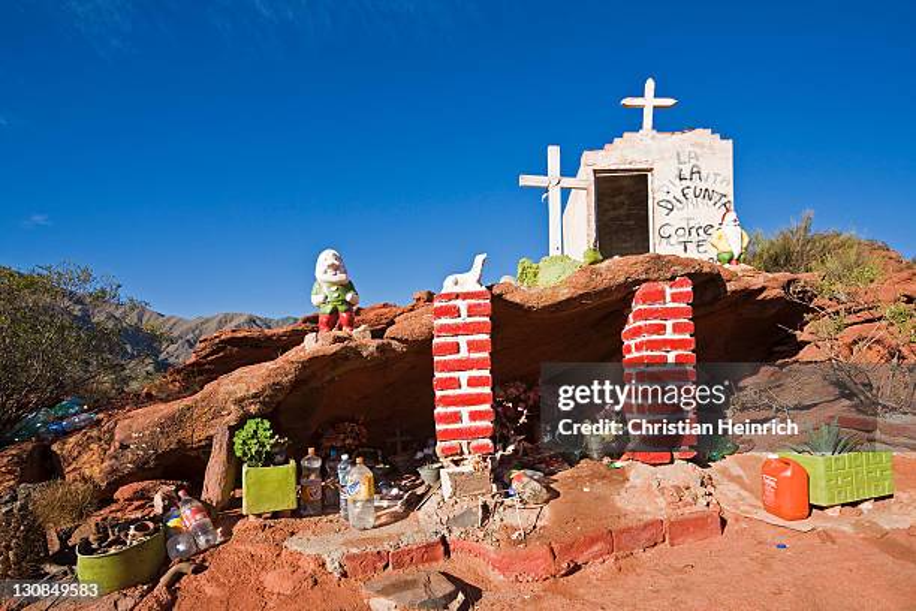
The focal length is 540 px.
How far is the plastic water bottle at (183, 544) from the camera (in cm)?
385.2
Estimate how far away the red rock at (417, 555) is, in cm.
370.5
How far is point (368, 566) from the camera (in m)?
3.568
